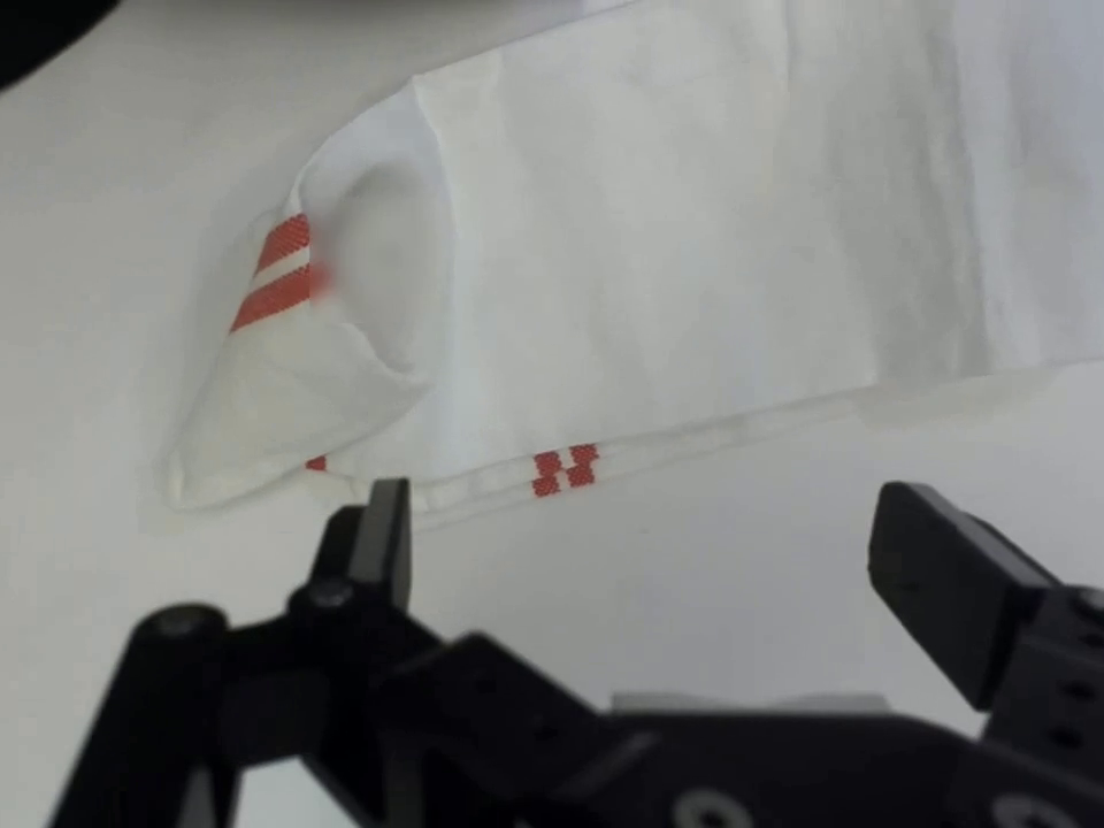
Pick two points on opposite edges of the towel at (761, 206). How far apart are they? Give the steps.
Physical span ≈ 31.4 cm
Edges: (224, 341), (1102, 121)
Span in the image = √((1102 − 224)² + (341 − 121)²) = 905 px
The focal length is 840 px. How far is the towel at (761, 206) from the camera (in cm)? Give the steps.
Depth = focal length × physical span / span in the image = 840 × 31.4 / 905 = 29.1 cm
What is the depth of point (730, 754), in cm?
8.1
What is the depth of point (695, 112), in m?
0.296
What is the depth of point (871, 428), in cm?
30.9
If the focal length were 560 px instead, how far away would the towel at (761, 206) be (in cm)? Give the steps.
Depth = focal length × physical span / span in the image = 560 × 31.4 / 905 = 19.4 cm
